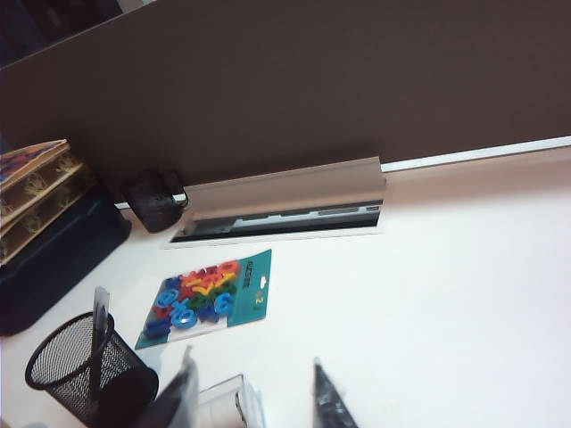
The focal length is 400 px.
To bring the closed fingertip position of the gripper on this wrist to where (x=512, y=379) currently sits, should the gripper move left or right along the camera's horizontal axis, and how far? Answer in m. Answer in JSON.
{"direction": "right", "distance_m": 0.186}

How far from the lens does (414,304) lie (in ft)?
1.372

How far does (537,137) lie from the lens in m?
0.543

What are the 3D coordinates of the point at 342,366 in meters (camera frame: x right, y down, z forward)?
(0.049, 0.147, 0.388)

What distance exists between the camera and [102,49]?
0.648m

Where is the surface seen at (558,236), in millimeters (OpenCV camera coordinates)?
(279, 25, 424)

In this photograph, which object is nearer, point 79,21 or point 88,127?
point 88,127

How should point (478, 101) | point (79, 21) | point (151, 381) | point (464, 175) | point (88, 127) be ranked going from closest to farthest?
point (151, 381) < point (478, 101) < point (464, 175) < point (88, 127) < point (79, 21)

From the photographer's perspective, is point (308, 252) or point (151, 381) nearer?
point (151, 381)

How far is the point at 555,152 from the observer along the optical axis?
0.542m

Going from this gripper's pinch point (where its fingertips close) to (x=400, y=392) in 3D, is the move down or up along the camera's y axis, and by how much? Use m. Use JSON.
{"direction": "down", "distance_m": 0.116}

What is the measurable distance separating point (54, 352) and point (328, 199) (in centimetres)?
41.5

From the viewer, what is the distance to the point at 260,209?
0.698m

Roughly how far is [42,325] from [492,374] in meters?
0.630

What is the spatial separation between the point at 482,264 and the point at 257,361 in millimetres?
259

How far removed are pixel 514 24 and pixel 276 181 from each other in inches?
15.19

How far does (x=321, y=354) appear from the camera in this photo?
408mm

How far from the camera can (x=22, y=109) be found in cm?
78.4

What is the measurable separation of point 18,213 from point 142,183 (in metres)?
0.199

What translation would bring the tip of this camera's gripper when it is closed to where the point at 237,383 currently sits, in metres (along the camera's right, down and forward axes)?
(-0.038, 0.115, 0.267)

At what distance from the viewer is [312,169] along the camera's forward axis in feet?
2.095

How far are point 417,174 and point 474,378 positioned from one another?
34.5 centimetres

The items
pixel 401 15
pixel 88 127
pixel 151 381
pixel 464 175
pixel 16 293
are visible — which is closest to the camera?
pixel 151 381

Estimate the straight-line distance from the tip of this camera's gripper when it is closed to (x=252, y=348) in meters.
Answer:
0.370

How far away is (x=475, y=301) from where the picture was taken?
39.6 cm

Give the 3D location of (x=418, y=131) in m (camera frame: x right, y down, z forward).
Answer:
(0.184, -0.117, 0.584)
